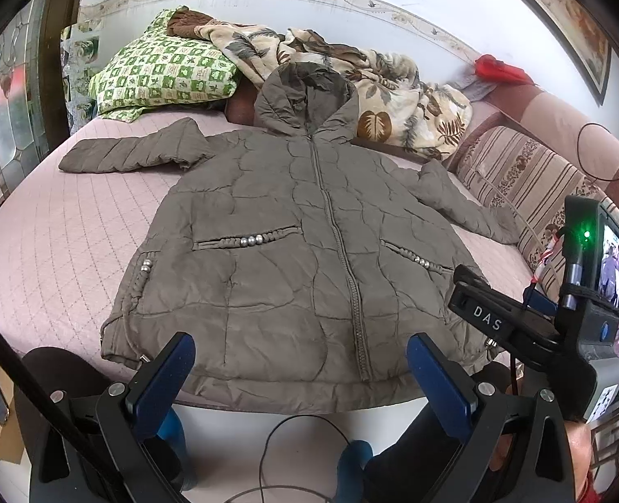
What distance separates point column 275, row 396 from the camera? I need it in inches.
about 8.5 inches
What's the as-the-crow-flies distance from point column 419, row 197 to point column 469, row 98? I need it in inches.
about 27.4 inches
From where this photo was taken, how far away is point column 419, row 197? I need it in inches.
about 20.4 inches
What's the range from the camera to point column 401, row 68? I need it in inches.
about 27.5 inches
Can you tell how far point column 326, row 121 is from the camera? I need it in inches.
about 23.5 inches
